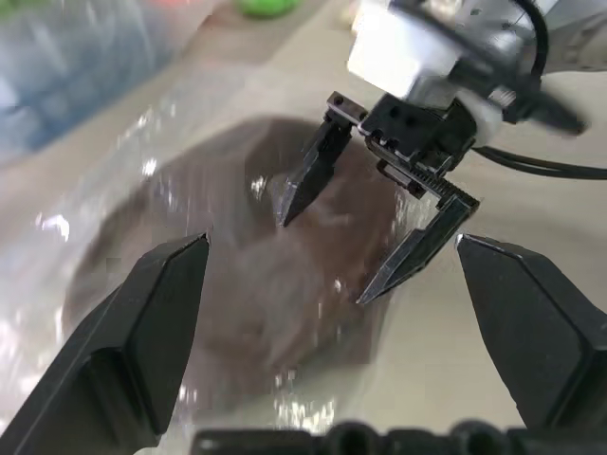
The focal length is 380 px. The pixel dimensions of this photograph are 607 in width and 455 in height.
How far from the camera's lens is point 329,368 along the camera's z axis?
195 mm

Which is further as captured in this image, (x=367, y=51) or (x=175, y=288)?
(x=367, y=51)

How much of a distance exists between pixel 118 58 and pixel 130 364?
43.4 centimetres

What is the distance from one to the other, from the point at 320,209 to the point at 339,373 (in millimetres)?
95

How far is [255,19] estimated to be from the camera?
0.491 meters

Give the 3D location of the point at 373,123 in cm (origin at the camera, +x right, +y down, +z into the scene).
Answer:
(3.5, -5.3, 18.8)

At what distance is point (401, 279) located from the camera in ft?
0.607

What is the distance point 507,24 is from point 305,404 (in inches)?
8.10

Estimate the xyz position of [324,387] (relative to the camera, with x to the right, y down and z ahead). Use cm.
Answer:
(1.1, 8.1, 19.0)

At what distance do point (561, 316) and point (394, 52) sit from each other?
103mm

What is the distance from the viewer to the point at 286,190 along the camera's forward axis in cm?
21.5

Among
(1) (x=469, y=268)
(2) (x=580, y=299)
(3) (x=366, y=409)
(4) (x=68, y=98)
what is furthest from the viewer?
(4) (x=68, y=98)

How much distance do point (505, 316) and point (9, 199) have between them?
0.384 metres

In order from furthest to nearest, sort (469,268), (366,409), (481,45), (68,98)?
(68,98) > (366,409) > (481,45) > (469,268)

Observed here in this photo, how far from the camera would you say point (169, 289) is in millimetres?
75

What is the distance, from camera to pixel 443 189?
0.180 m

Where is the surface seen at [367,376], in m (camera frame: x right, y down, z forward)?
(0.033, 0.076, 0.192)

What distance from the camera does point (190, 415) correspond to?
0.573 ft

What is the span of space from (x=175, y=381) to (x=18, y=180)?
0.359 metres

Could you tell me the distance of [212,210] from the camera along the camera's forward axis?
0.755ft

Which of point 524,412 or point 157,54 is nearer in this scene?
point 524,412

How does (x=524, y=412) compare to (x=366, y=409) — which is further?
(x=366, y=409)

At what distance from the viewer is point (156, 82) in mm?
417
